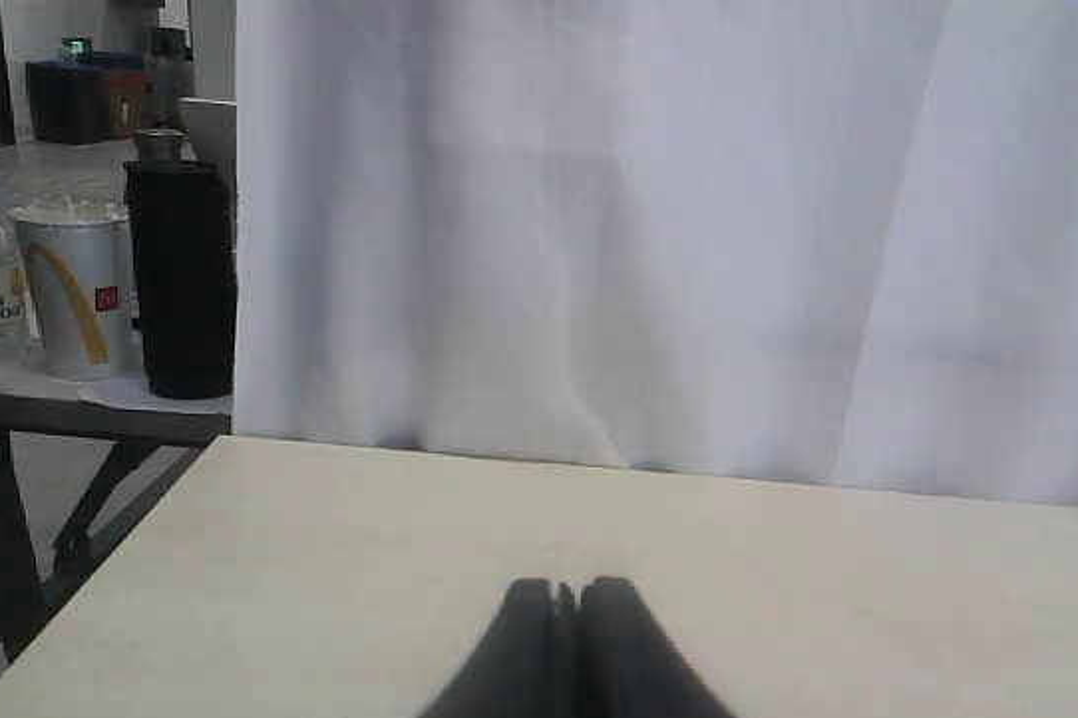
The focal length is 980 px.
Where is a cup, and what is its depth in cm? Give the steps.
Position in the image: (72, 243)
Edge pixels: (67, 208), (74, 379)
Apparent size = sqrt((74 - 67)^2 + (379 - 208)^2) = 171 px
Real size ≈ 13.7 cm
Depth = focal length * real size / apparent size = 980 * 13.7 / 171 = 78.5 cm
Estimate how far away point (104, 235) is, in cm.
77.9
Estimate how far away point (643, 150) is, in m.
0.62
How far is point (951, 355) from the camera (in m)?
0.68
